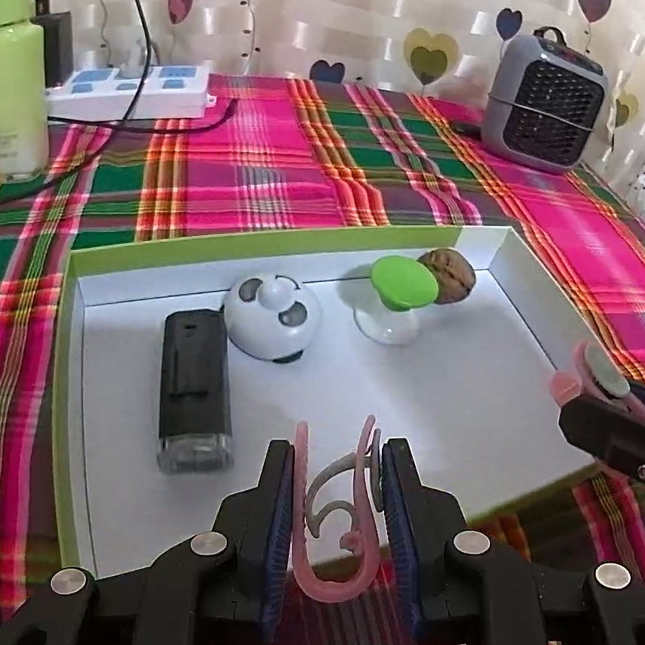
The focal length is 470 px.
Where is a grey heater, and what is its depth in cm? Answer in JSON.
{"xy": [550, 101], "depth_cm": 36.6}
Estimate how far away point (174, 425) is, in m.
0.15
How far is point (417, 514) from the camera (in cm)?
8.6
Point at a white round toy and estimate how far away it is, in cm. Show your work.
Location: (271, 317)
Edges: (272, 272), (272, 362)
Span in the image = 362 − 272 = 90 px
Real span ≈ 4.0 cm
Distance from the camera = focal length × real span ÷ span in the image = 470 × 4.0 ÷ 90 = 20.9 cm
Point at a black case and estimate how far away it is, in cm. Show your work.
Location: (194, 396)
Edges: (160, 391), (229, 391)
Span in the image = 229 − 160 = 69 px
Real span ≈ 2.6 cm
Distance from the camera = focal length × real span ÷ span in the image = 470 × 2.6 ÷ 69 = 17.7 cm
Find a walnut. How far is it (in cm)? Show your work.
Location: (449, 275)
Edges: (438, 248), (460, 301)
Span in the image = √((460 − 438)² + (301 − 248)²) = 57 px
Real span ≈ 3.0 cm
Distance from the camera = focal length × real span ÷ span in the image = 470 × 3.0 ÷ 57 = 24.7 cm
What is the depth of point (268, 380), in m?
0.20
